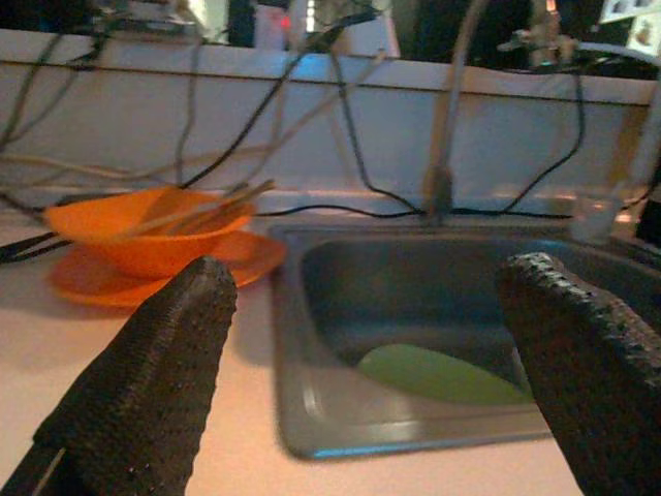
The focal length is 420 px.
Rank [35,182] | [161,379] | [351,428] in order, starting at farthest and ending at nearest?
1. [35,182]
2. [351,428]
3. [161,379]

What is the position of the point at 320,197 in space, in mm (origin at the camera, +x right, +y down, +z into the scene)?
(-17, -76, 659)

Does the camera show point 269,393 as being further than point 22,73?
No

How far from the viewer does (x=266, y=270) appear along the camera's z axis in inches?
17.15

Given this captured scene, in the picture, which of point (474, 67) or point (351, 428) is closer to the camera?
point (351, 428)

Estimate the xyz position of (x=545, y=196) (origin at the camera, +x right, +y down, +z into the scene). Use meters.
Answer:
(0.375, -0.087, 0.728)

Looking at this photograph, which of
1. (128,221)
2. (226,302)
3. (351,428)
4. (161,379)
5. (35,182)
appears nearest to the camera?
(161,379)

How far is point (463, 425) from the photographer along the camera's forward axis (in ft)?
0.861

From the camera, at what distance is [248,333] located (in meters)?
0.346

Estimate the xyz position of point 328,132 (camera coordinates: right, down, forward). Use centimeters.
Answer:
(-0.4, -16.7, 61.4)

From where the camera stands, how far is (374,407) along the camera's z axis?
0.274 metres

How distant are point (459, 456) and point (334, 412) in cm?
7.8

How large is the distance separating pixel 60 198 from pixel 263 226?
27.7 cm

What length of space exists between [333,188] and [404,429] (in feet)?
1.491

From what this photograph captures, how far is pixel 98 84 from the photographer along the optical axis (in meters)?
0.544

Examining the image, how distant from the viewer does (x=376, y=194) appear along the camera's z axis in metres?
0.664

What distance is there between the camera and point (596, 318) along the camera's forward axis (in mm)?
68

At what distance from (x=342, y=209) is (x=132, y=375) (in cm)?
61.1

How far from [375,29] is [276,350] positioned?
0.443m

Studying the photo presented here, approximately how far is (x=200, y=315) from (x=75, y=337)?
0.303 metres

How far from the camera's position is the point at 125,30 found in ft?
1.641

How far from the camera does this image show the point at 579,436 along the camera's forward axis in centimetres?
7.1

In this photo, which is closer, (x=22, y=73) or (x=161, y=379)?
(x=161, y=379)
